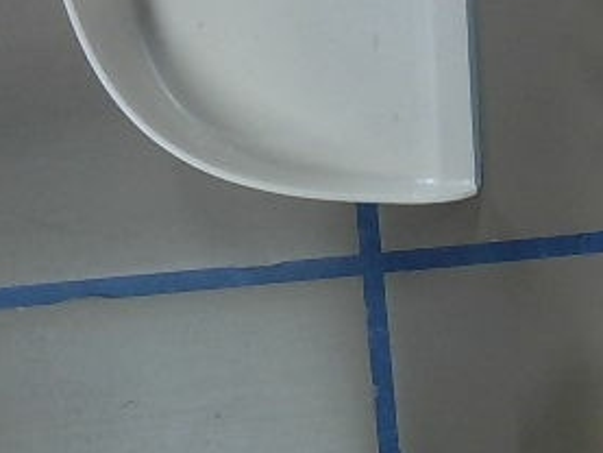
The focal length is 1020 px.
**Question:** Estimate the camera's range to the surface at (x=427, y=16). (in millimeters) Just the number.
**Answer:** 464

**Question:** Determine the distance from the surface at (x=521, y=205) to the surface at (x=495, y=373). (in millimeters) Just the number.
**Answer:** 79

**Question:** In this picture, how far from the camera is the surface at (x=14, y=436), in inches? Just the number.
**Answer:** 19.1

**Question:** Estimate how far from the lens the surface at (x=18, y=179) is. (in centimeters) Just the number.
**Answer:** 48.3

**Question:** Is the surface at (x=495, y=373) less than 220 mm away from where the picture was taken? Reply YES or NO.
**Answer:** NO

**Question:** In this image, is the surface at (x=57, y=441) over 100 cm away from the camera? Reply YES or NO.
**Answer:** NO

